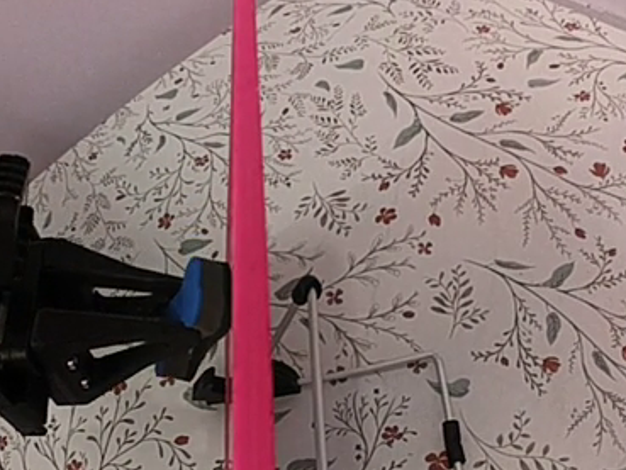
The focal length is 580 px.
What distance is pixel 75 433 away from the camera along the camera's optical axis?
40.9 cm

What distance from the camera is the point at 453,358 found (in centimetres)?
36.3

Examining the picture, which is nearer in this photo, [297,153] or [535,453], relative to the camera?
[535,453]

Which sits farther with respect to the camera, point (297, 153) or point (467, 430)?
point (297, 153)

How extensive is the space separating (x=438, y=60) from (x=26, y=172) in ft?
1.456

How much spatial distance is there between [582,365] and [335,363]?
16.5cm

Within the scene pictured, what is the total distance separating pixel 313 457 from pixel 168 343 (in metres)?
0.136

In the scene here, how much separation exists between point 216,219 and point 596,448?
356 millimetres

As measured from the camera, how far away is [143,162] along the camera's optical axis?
1.950 ft

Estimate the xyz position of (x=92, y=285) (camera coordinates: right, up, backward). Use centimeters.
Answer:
(-10.8, -2.4, -26.9)

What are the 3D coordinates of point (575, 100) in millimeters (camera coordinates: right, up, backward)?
(231, 119, -465)

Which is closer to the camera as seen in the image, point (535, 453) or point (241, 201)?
point (241, 201)

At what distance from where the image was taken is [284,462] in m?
0.350

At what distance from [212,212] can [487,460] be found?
316mm

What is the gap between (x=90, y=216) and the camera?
56.9 centimetres

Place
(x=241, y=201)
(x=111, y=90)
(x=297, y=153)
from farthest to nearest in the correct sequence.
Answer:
(x=111, y=90), (x=297, y=153), (x=241, y=201)

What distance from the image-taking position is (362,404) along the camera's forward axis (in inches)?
14.22

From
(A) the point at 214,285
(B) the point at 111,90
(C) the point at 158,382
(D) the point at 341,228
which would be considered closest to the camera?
(A) the point at 214,285

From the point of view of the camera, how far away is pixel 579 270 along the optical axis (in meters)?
0.372

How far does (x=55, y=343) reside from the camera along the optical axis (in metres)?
0.240

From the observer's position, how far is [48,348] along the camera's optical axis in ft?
0.783

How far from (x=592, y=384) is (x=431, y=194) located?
19.4cm

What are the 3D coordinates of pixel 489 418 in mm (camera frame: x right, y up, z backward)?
(110, -109, -331)
